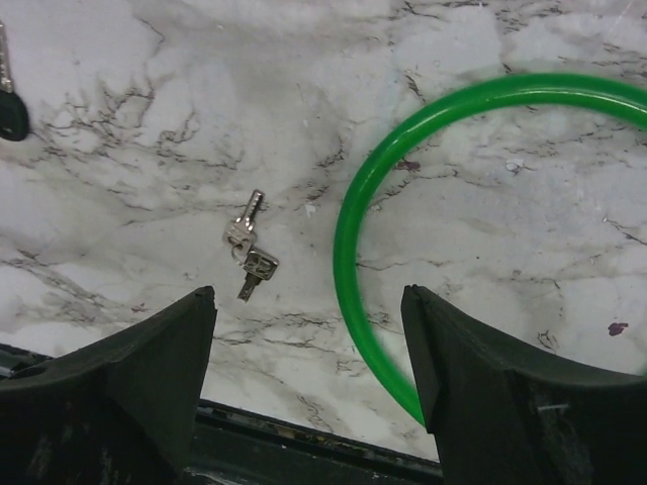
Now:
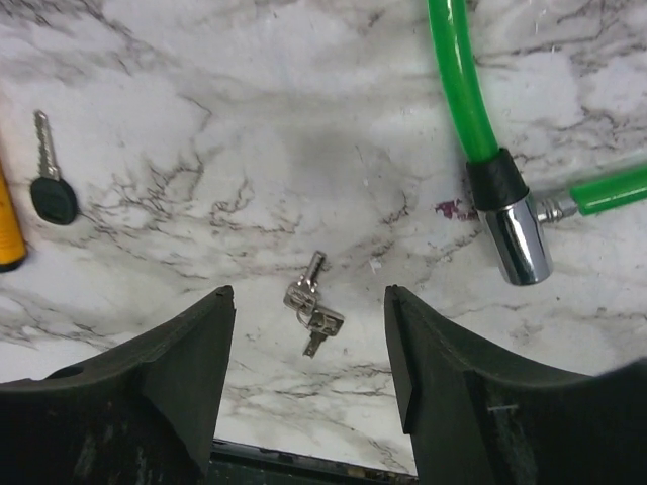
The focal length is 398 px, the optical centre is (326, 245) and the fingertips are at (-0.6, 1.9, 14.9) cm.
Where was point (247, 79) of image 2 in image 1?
[200, 6]
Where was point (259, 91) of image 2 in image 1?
[211, 20]
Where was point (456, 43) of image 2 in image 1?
out of view
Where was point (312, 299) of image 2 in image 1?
[248, 239]
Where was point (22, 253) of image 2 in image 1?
out of view
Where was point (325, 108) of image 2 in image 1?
[271, 43]
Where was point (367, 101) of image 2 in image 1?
[310, 40]
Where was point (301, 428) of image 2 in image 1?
[232, 378]
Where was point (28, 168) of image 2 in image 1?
out of view
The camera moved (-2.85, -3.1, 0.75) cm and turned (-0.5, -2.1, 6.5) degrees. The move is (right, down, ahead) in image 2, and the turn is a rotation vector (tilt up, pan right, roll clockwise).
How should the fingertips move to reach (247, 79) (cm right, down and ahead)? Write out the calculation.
Same point in image 1: (200, 6)
Lens distortion: small
Corrected for the turn = (200, 6) rotated by (0.5, 2.1, -6.5) degrees = (189, 19)
Disparity in y = 19 - 79 = -60 px
Pixels from centre = 19 - 245 = -226 px
Depth = (focal length × move down - pixels from centre × move ahead) / disparity = (398 × (-3.1) - (-226) × 0.75) / (-60) = (-1233.8 - (-169.5)) / (-60) = -1064.3 / (-60) = 17.7 cm
Right of the camera = (x - centre x) × depth / focal length = (247 - 326) × 17.7 / 398 = -3.5 cm
Down from the camera = (y - centre y) × depth / focal length = (79 - 245) × 17.7 / 398 = -7.4 cm
Offset = (right, down, depth) - fingertips = (-3.5, -7.4, 17.7) - (-0.6, 1.9, 14.9) = (-2.9, -9.3, 2.8) cm
If I closed now, would that point be between the fingertips? no
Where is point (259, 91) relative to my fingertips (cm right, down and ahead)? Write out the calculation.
Same point in image 1: (211, 20)
Lens distortion: small
Corrected for the turn = (211, 20) rotated by (0.5, 2.1, -6.5) degrees = (201, 31)
Disparity in y = 31 - 91 = -60 px
Pixels from centre = 31 - 245 = -214 px
Depth = (focal length × move down - pixels from centre × move ahead) / disparity = (398 × (-3.1) - (-214) × 0.75) / (-60) = (-1233.8 - (-160.5)) / (-60) = -1073.3 / (-60) = 17.9 cm
Right of the camera = (x - centre x) × depth / focal length = (259 - 326) × 17.9 / 398 = -3.0 cm
Down from the camera = (y - centre y) × depth / focal length = (91 - 245) × 17.9 / 398 = -6.9 cm
Offset = (right, down, depth) - fingertips = (-3.0, -6.9, 17.9) - (-0.6, 1.9, 14.9) = (-2.4, -8.8, 3.0) cm
If I closed now, would that point be between the fingertips? no
